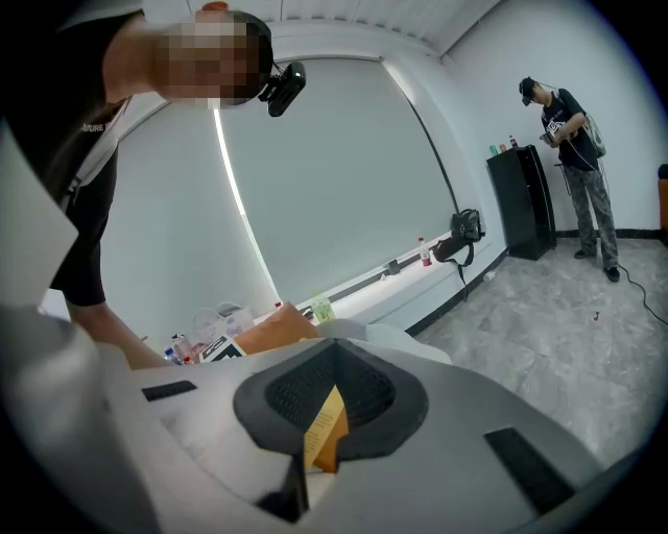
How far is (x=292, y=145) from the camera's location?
0.887 m

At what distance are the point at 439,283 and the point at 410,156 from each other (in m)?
1.037

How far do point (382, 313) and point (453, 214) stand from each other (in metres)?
1.148

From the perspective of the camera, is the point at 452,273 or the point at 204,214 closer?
the point at 204,214

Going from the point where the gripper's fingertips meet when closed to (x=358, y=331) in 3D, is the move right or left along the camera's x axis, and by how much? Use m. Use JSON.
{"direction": "right", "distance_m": 0.118}

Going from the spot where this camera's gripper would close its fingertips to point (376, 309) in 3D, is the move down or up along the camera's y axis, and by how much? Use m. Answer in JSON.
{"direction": "down", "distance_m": 0.216}

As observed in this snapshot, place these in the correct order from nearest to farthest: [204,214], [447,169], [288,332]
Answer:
1. [288,332]
2. [204,214]
3. [447,169]

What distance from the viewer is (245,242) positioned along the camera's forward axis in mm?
927

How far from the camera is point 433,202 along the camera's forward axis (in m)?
1.180

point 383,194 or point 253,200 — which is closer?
point 253,200

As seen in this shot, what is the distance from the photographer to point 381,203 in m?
1.063

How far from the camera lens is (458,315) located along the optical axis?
916 mm

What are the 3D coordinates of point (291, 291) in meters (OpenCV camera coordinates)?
(-0.273, 0.187, 0.963)

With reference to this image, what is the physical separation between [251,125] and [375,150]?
0.913 meters

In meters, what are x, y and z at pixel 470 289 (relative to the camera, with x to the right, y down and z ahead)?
(1.115, 0.228, 1.056)

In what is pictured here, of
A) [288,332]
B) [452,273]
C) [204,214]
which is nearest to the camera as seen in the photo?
[288,332]

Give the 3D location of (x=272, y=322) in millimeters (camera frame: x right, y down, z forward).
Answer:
(-221, 217, 519)

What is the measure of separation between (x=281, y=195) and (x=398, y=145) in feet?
3.343

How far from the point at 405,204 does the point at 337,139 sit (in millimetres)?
697

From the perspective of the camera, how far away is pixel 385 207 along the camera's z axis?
42.20 inches

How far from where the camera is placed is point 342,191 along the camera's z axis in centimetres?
99.1

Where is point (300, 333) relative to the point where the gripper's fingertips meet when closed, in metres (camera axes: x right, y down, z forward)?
(-0.116, 0.198, 0.411)

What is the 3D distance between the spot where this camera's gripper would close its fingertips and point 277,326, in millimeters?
471

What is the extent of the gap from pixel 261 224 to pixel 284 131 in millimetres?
667

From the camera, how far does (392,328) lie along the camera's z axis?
2.221ft

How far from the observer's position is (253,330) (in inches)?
19.07

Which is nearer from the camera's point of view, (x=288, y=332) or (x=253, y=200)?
(x=288, y=332)
